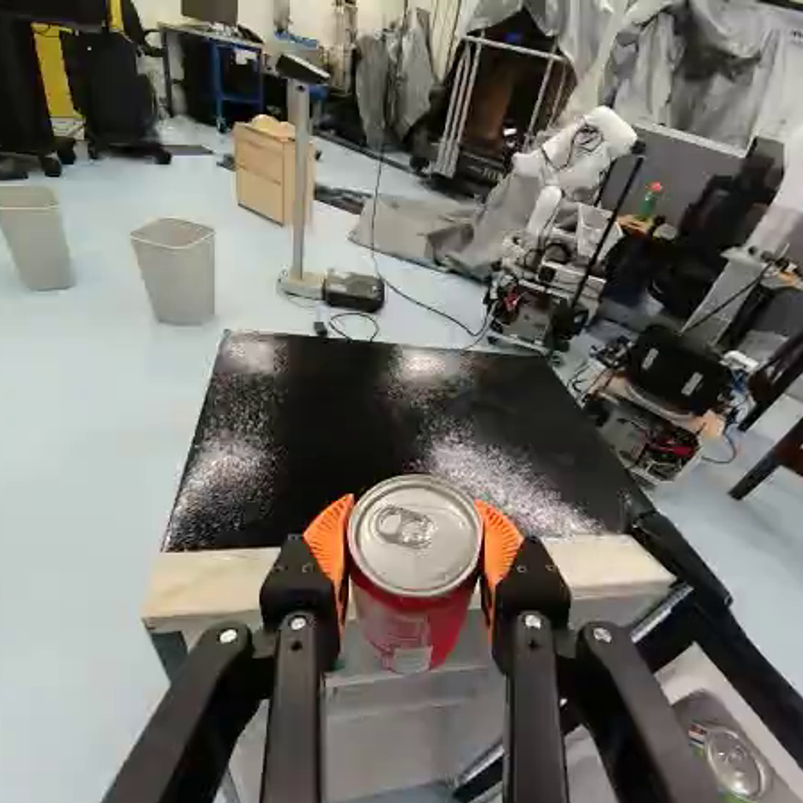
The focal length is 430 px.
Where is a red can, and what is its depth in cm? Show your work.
Position in the image: (412, 528)
Edges: (353, 574), (474, 574)
Apparent span = 474 - 353 = 121 px
Physical span ~ 4.3 cm
Distance from the camera = focal length * physical span / apparent span = 430 * 4.3 / 121 = 15.3 cm
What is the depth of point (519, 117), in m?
4.201
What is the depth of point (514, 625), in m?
0.126
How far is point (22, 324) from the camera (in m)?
1.749
